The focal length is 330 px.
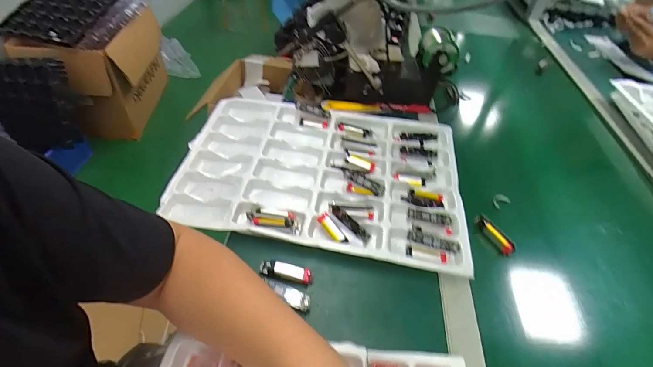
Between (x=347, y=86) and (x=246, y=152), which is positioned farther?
(x=347, y=86)

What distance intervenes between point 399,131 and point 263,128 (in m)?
0.261

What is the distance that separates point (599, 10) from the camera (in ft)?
4.146

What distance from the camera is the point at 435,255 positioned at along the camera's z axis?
0.461 m

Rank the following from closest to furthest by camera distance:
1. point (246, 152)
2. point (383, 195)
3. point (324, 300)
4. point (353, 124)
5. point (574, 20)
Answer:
point (324, 300) < point (383, 195) < point (246, 152) < point (353, 124) < point (574, 20)

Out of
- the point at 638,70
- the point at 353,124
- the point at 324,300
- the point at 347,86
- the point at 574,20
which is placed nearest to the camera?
the point at 324,300

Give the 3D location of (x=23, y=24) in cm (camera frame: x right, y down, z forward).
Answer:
(-145.5, -76.5, 158.3)

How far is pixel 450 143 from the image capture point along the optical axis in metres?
0.618

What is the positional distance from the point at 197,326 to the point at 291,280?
0.406 feet

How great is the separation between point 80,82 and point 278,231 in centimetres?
158.9

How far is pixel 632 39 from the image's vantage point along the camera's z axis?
101.7cm

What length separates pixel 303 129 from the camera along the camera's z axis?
0.642 metres

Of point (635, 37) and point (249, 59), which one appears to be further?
point (249, 59)

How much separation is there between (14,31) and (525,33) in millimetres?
2186

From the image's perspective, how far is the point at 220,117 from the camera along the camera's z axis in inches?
24.95

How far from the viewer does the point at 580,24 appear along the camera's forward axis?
1.276m

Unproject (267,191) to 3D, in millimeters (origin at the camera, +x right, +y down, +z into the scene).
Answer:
(-95, 12, 528)

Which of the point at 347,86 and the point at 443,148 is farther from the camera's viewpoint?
the point at 347,86

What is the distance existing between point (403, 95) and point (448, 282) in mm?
425

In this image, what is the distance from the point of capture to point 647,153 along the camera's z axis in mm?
707

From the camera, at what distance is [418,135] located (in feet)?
2.063

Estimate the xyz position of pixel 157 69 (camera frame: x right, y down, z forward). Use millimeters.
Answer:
(-1064, -718, 2077)

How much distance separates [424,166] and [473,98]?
1.117 meters
